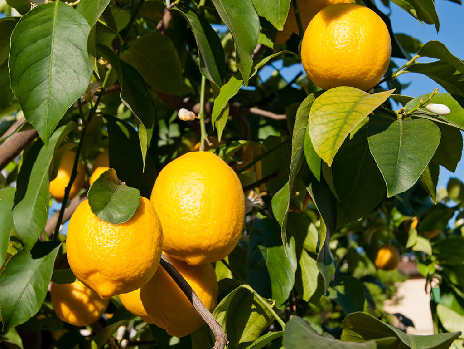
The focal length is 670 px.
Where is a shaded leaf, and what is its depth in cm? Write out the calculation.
Position in the image: (36, 188)
Endpoints: (22, 242), (61, 126)
Size in pixels = sqrt((61 - 22)^2 + (242 - 126)^2) = 122 px
True size: about 9.9 cm
Distance = focal length * true size / size in pixels = 670 * 9.9 / 122 = 54.4 cm
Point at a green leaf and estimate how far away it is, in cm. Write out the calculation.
Position in the image: (294, 164)
Endpoints: (283, 241), (309, 95)
Size in pixels = sqrt((309 - 283)^2 + (241 - 95)^2) = 148 px
True size: about 11.0 cm
Distance = focal length * true size / size in pixels = 670 * 11.0 / 148 = 49.8 cm
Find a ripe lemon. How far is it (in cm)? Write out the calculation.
Position in the image: (199, 207)
Endpoints: (193, 151), (205, 262)
Size in pixels = sqrt((205 - 193)^2 + (262 - 151)^2) = 112 px
True size: about 8.1 cm
Distance = focal length * true size / size in pixels = 670 * 8.1 / 112 = 48.5 cm
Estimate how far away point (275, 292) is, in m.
0.57
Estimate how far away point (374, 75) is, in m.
0.50
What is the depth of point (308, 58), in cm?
50.6
